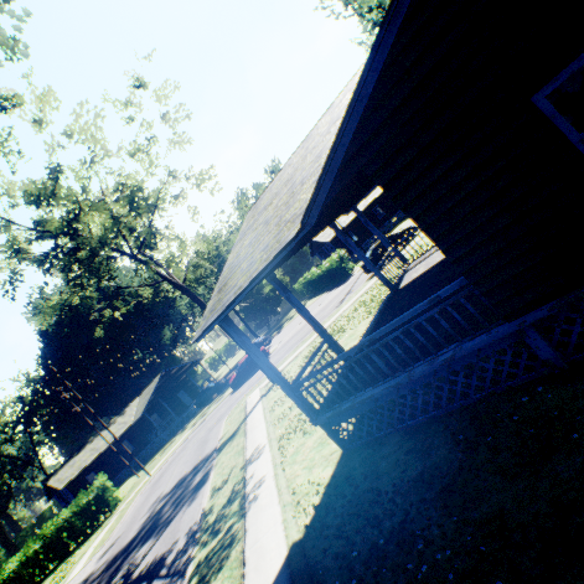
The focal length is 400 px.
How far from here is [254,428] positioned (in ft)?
59.3

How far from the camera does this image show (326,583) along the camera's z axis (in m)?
6.30

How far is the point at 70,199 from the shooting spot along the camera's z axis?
1968 centimetres

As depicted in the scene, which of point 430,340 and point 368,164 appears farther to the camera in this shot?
point 430,340

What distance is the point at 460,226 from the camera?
6.35m

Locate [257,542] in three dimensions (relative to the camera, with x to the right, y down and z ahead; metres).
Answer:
(-0.82, 5.70, 8.84)

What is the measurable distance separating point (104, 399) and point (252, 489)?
184ft

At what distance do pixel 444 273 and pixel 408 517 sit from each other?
7.77 meters

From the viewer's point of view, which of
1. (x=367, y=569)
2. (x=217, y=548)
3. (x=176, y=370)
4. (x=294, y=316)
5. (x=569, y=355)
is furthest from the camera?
(x=294, y=316)

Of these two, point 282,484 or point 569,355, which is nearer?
point 569,355

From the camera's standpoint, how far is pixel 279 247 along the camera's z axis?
7.35 metres

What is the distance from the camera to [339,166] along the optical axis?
6218mm

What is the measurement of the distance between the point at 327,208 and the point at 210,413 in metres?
31.9

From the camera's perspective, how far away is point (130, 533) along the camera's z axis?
19427 mm

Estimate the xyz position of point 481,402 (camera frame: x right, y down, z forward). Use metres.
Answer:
(3.35, 1.98, 7.41)

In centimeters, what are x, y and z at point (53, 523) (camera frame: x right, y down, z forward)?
(-1957, 1903, 3031)

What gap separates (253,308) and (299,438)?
6114cm

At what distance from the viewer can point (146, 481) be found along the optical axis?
98.3 feet

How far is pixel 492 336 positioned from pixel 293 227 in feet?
12.4

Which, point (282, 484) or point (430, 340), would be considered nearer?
point (430, 340)

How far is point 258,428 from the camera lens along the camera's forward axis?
1756cm

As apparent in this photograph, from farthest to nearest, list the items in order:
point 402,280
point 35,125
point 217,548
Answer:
point 35,125 > point 402,280 > point 217,548

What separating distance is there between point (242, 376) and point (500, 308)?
31826 millimetres
